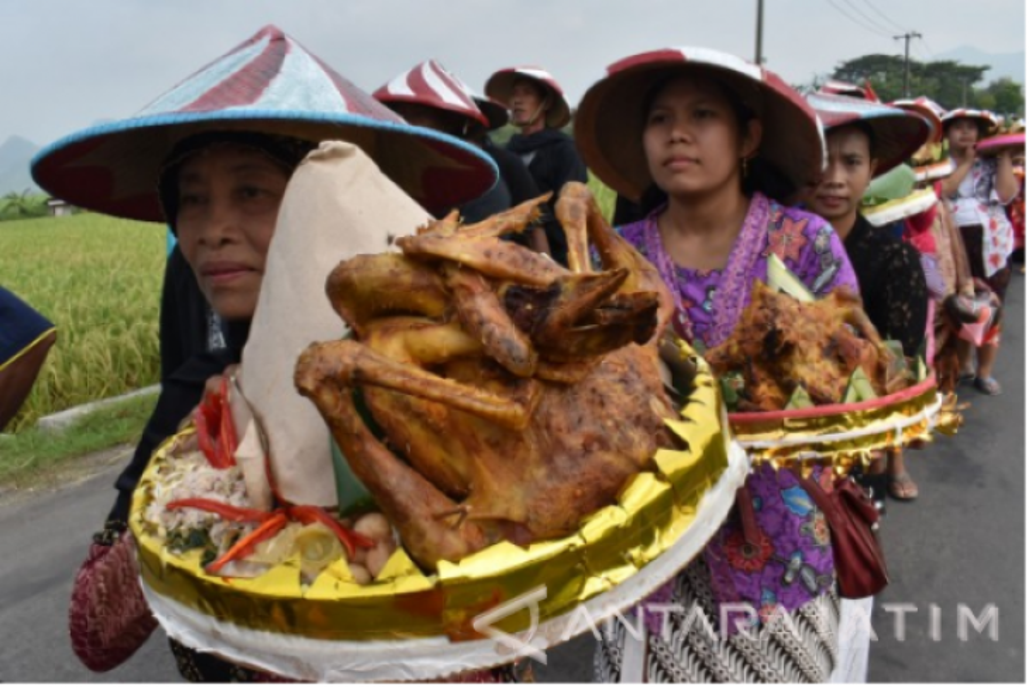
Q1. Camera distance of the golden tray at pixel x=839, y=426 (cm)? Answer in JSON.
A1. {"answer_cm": 205.6}

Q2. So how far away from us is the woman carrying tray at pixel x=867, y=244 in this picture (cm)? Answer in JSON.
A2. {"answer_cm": 405.8}

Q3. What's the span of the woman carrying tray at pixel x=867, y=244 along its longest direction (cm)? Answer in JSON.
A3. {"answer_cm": 144.2}

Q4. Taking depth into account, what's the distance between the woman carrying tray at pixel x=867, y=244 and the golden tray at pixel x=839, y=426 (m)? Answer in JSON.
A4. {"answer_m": 2.172}

